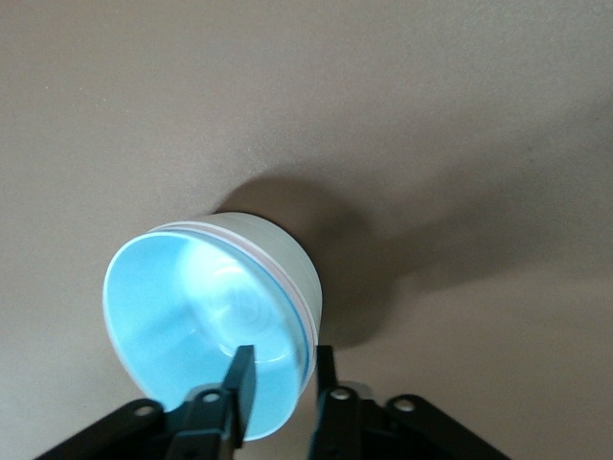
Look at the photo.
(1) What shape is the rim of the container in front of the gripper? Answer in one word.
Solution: Round
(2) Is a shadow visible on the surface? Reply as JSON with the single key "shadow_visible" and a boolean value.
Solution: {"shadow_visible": true}
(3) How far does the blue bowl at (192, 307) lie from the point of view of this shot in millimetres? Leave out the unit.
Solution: 224
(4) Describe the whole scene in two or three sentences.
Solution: A light blue cup-like container is nested inside white ones on a plain grey-brown surface, with its open end facing the camera. Two black gripper fingers reach in from the bottom edge, one of them overlapping the opening. A dark shadow spreads across the surface to the right.
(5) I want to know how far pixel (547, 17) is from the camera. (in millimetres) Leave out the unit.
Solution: 142
